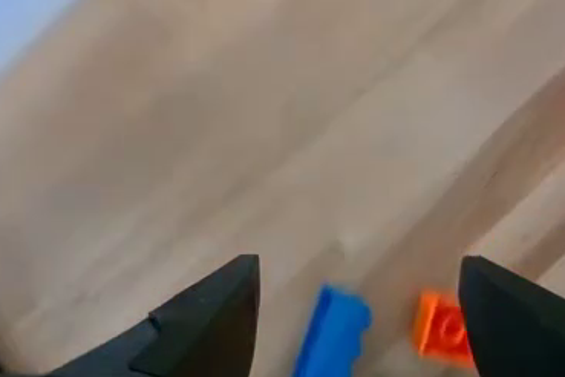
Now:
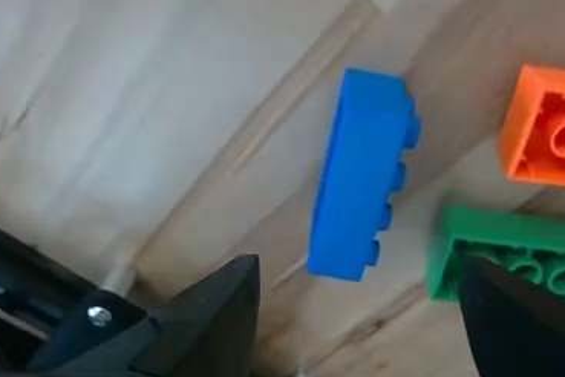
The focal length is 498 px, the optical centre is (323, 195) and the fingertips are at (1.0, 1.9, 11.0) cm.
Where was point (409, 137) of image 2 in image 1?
[365, 322]
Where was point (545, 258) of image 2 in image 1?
out of view
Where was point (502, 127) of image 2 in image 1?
[413, 328]
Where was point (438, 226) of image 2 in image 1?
out of view
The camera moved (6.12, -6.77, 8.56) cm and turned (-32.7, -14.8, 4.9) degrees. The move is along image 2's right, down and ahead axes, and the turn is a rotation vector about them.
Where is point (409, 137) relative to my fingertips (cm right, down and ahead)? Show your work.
Same point in image 1: (365, 322)
Lens distortion: small
Without the rotation = (365, 322) rotated by (32.7, 14.8, -4.9) degrees = (506, 16)
Shift in y = 16 − 137 = -121 px
Pixels from centre = 16 − 195 = -179 px
Depth = (focal length × move down − pixels from centre × move ahead) / shift = (498 × (-6.77) − (-179) × 8.56) / (-121) = (-3371.46 − (-1532.24)) / (-121) = -1839.22 / (-121) = 15.2 cm
Right of the camera = (x − centre x) × depth / focal length = (409 − 323) × 15.2 / 498 = 2.6 cm
Down from the camera = (y − centre y) × depth / focal length = (137 − 195) × 15.2 / 498 = -1.8 cm
Offset = (right, down, depth) − fingertips = (2.6, -1.8, 15.2) − (1.0, 1.9, 11.0) = (1.6, -3.7, 4.2) cm
Between the fingers? no
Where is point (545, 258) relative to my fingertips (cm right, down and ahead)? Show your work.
Same point in image 1: out of view, so can't triangulate
Depth by eye ≈ 18.5 cm
Right of the camera = (x − centre x) × depth / focal length = (545 − 323) × 18.5 / 498 = 8.2 cm
Down from the camera = (y − centre y) × depth / focal length = (258 − 195) × 18.5 / 498 = 2.3 cm
Offset = (right, down, depth) − fingertips = (8.2, 2.3, 18.5) − (1.0, 1.9, 11.0) = (7.2, 0.4, 7.5) cm
Between the fingers? no
